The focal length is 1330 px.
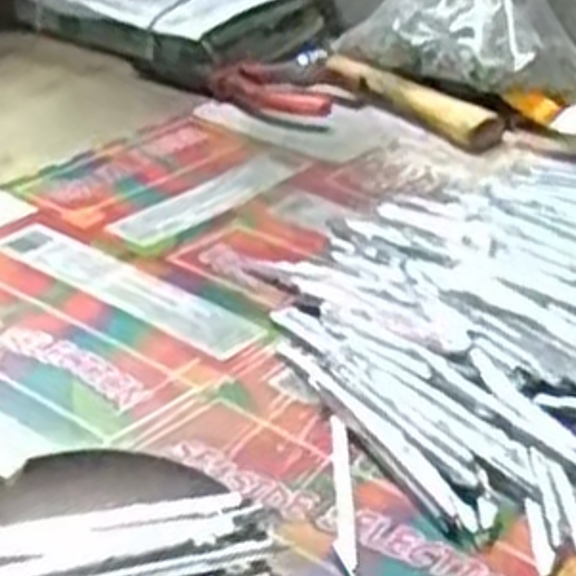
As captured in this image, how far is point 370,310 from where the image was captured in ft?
1.817

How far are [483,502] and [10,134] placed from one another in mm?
385

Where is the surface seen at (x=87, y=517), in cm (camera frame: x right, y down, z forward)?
(-6.6, 7.5, 43.4)

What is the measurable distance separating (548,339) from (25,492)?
8.32 inches

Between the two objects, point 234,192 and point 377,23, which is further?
point 377,23

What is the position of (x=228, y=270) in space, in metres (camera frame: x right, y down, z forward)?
(-0.027, -0.008, 0.610)

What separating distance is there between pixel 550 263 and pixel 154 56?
1.142 feet

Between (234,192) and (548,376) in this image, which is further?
(234,192)

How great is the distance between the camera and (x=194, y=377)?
0.532 m

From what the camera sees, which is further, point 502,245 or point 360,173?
point 360,173

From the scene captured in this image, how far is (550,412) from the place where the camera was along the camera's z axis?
0.504 metres

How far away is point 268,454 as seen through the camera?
49.3 centimetres

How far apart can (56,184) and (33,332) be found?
143 mm

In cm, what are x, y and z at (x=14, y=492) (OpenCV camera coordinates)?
(-9.2, 6.9, 44.6)

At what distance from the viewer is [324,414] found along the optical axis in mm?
511

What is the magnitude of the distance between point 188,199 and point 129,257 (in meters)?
0.072

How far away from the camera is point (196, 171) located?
0.705 metres

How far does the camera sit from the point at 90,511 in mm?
438

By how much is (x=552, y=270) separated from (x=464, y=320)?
0.155ft

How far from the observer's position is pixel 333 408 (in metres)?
0.514

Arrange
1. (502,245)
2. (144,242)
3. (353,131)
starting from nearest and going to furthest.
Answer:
(502,245) → (144,242) → (353,131)

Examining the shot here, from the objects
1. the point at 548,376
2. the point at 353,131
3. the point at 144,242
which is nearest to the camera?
the point at 548,376

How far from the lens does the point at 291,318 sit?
0.562 m
